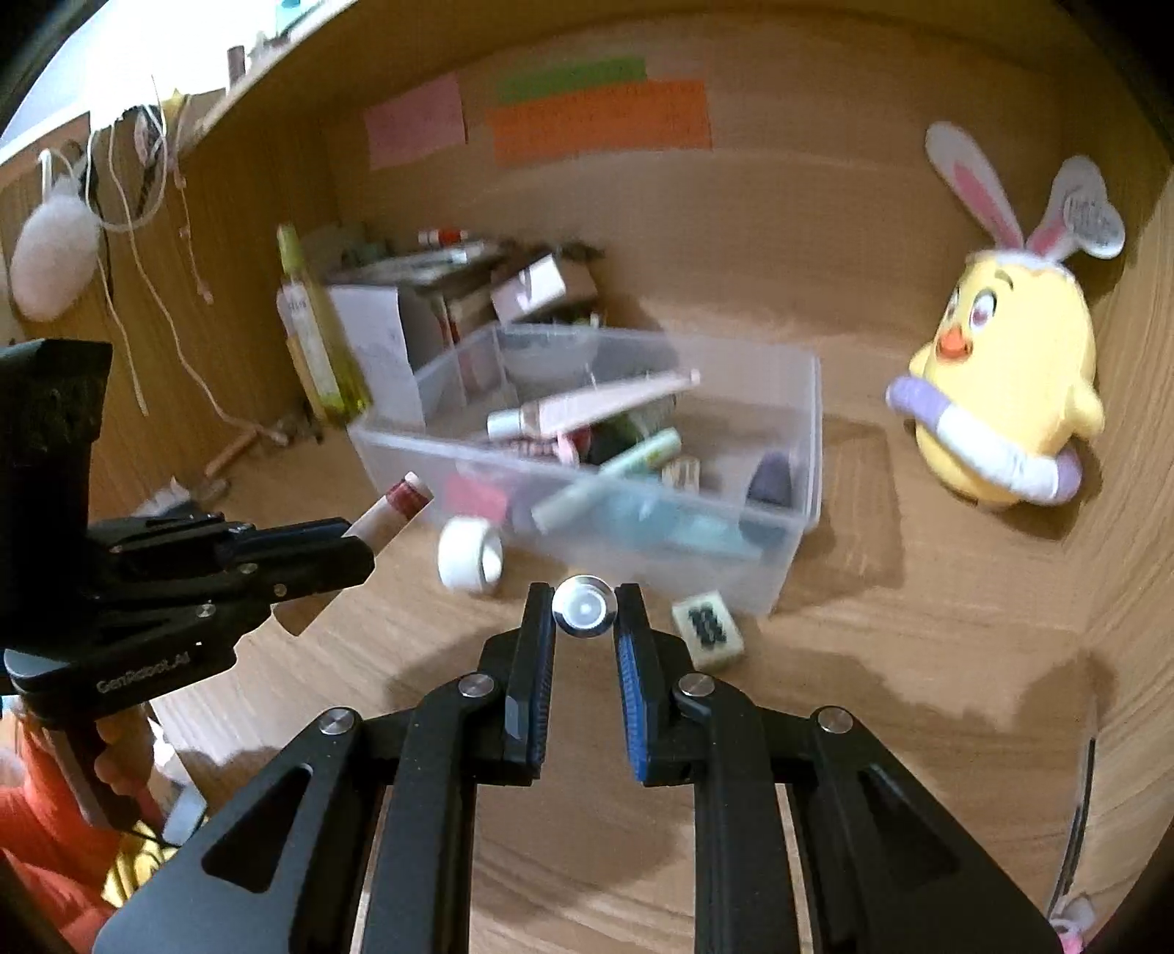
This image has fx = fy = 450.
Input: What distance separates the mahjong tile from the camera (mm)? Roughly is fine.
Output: 192 millimeters
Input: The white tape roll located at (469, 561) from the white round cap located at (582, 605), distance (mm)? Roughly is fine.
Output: 123 millimeters
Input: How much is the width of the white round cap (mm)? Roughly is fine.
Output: 16 millimeters
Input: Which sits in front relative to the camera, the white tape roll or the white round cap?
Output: the white round cap
